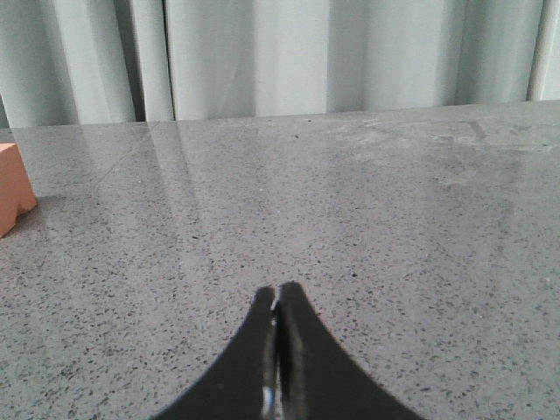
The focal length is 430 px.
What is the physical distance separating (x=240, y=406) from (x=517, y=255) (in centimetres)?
27.6

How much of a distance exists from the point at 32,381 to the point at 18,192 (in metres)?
0.21

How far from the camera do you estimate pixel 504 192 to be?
36.9 cm

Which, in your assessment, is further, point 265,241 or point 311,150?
point 311,150

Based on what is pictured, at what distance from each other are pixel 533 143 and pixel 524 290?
0.28 meters

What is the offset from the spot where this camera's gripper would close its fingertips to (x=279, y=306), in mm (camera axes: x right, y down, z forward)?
(-2, -8, -18)

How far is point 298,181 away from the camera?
1.371 feet

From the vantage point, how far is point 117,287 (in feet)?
0.91

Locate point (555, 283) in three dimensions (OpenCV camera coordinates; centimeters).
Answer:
(16.4, 5.0, 25.6)

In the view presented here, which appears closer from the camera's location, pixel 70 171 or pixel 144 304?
pixel 144 304

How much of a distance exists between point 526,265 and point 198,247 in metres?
0.22

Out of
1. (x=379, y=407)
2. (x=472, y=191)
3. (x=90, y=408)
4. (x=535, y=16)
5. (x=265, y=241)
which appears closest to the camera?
(x=379, y=407)

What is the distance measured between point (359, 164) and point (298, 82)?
0.776 feet

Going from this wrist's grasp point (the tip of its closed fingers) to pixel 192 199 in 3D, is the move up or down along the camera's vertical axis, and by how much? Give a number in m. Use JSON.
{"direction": "up", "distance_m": 0.033}

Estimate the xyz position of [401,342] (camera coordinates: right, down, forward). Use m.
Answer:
(0.063, 0.073, 0.221)

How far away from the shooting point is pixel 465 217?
0.34 m

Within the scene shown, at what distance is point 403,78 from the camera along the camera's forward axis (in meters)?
0.64

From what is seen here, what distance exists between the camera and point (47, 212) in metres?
0.38

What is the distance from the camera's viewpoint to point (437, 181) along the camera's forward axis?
39.9 cm

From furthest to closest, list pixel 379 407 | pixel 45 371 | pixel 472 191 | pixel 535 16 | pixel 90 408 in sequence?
pixel 535 16 > pixel 472 191 > pixel 45 371 > pixel 90 408 > pixel 379 407

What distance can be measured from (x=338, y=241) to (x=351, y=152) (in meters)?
0.20

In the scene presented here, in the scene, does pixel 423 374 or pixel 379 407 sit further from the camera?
pixel 423 374

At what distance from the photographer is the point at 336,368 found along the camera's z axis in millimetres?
74

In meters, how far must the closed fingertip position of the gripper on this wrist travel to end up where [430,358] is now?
0.13

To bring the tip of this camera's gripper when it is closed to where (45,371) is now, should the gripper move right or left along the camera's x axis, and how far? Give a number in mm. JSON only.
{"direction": "left", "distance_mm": 118}

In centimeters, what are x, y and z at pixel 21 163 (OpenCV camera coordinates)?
(-22.3, -3.2, 37.9)

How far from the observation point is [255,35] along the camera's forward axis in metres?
0.61
